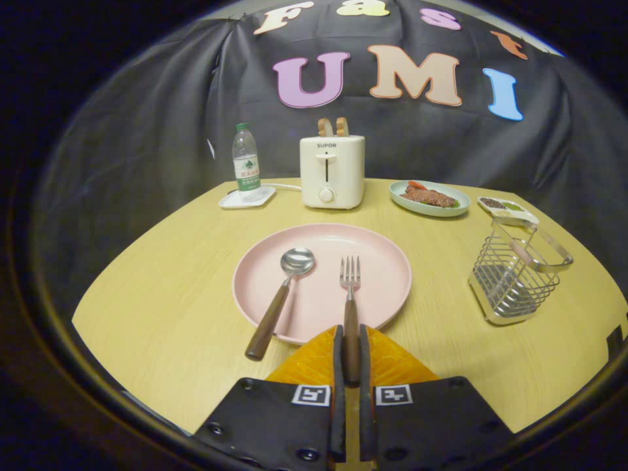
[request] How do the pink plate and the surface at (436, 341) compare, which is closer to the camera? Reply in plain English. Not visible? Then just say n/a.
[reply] The nearer one is the surface at (436, 341).
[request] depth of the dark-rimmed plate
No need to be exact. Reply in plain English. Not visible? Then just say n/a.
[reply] n/a
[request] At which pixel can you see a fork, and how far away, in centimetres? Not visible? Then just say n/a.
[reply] (350, 288), 22 centimeters
